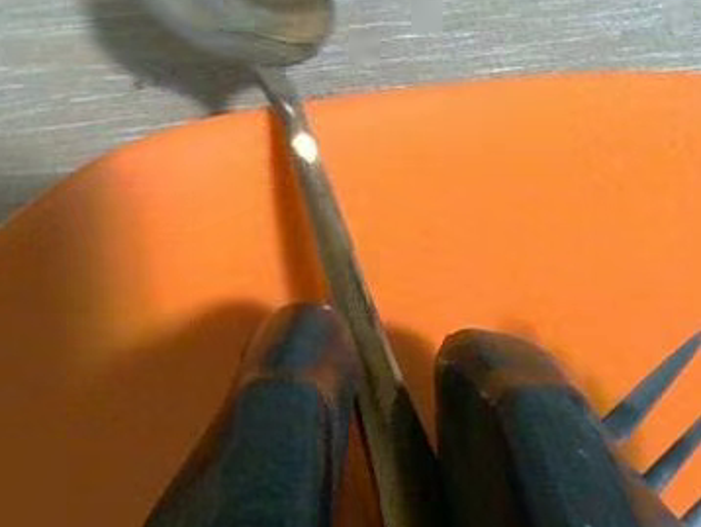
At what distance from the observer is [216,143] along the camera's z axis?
12.9cm

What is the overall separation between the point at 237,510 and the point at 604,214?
3.68 inches

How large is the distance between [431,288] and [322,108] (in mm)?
38

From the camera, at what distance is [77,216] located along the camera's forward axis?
0.390 feet

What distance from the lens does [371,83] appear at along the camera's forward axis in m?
0.161

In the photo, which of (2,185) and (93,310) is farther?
(2,185)

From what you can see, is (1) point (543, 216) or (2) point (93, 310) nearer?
(2) point (93, 310)

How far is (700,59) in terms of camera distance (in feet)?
0.556

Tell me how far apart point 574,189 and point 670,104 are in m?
0.029

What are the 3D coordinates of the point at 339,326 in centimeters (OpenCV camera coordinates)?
(-0.1, 0.8, 9.9)

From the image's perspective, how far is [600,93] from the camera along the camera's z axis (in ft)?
0.488

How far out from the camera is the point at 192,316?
0.114 m

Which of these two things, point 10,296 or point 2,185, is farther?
point 2,185

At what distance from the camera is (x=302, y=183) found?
0.416ft

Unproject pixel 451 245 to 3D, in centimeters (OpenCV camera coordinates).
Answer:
(1.6, -0.3, 12.7)

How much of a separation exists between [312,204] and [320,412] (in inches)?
2.28

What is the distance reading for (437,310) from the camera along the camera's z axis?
0.395ft
